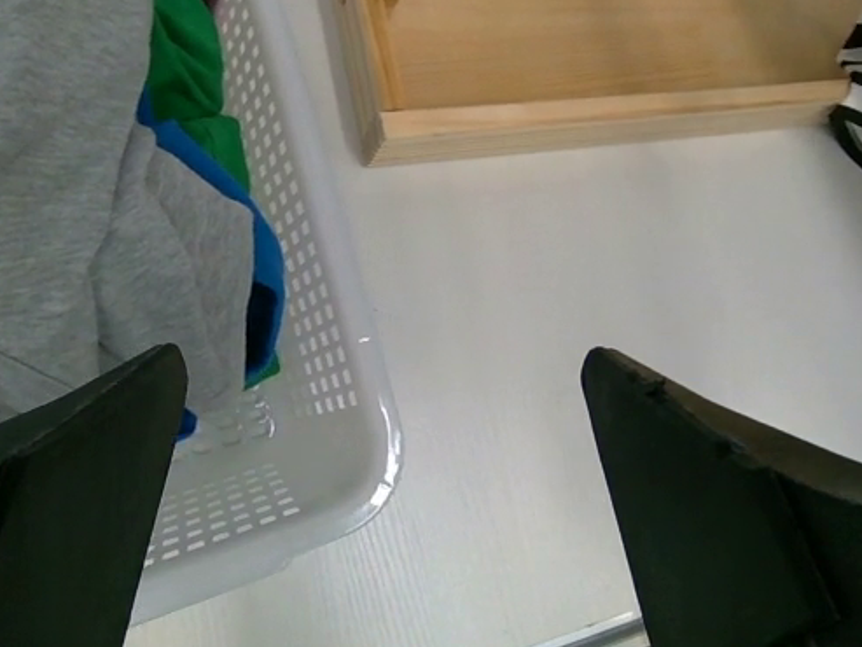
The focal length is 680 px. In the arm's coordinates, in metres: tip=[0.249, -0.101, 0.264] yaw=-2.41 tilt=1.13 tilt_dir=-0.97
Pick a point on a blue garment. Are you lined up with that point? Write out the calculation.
Blue garment: at (268, 282)
Going straight down, the gripper lands at: (276, 411)
Offset right in the picture ≈ -0.015 m
Offset up in the picture ≈ 0.052 m
Picture right, in the arm's axes = (cos(yaw), sin(yaw)) = (cos(-2.41), sin(-2.41)) = (-0.744, -0.668)
Picture up, in the arm's axes = (-sin(yaw), cos(yaw)) = (0.668, -0.744)
Move = offset right × picture right + offset up × picture up = -0.015 × (-0.744, -0.668) + 0.052 × (0.668, -0.744) = (0.046, -0.029) m
New position = tip + move = (0.249, -0.101) + (0.046, -0.029) = (0.295, -0.130) m
Length of the move = √(0.046² + (-0.029)²) = 0.054 m
Lined up (within 0.02 m)? 0.054 ≥ 0.02, so no
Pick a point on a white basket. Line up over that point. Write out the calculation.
White basket: at (277, 476)
Going straight down, the gripper lands at: (276, 411)
Offset right in the picture ≈ -0.002 m
Offset up in the picture ≈ -0.033 m
Picture right, in the arm's axes = (cos(yaw), sin(yaw)) = (cos(-2.41), sin(-2.41)) = (-0.744, -0.668)
Picture up, in the arm's axes = (-sin(yaw), cos(yaw)) = (0.668, -0.744)
Move = offset right × picture right + offset up × picture up = -0.002 × (-0.744, -0.668) + (-0.033) × (0.668, -0.744) = (-0.021, 0.026) m
New position = tip + move = (0.249, -0.101) + (-0.021, 0.026) = (0.228, -0.075) m
Length of the move = √((-0.021)² + 0.026²) = 0.033 m
Lined up before the move (within 0.02 m)? 0.033 ≥ 0.02, so no
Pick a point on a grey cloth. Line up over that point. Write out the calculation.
Grey cloth: at (67, 249)
Going straight down, the gripper lands at: (276, 411)
Offset right in the picture ≈ -0.085 m
Offset up in the picture ≈ 0.041 m
Picture right, in the arm's axes = (cos(yaw), sin(yaw)) = (cos(-2.41), sin(-2.41)) = (-0.744, -0.668)
Picture up, in the arm's axes = (-sin(yaw), cos(yaw)) = (0.668, -0.744)
Move = offset right × picture right + offset up × picture up = -0.085 × (-0.744, -0.668) + 0.041 × (0.668, -0.744) = (0.091, 0.026) m
New position = tip + move = (0.249, -0.101) + (0.091, 0.026) = (0.340, -0.075) m
Length of the move = √(0.091² + 0.026²) = 0.095 m
Lined up before the move (within 0.02 m)? 0.095 ≥ 0.02, so no
